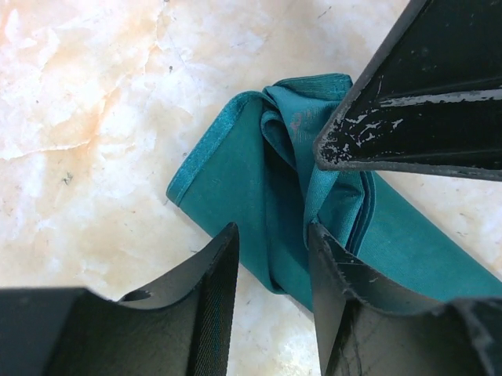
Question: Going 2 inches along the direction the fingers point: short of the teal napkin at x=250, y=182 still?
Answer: no

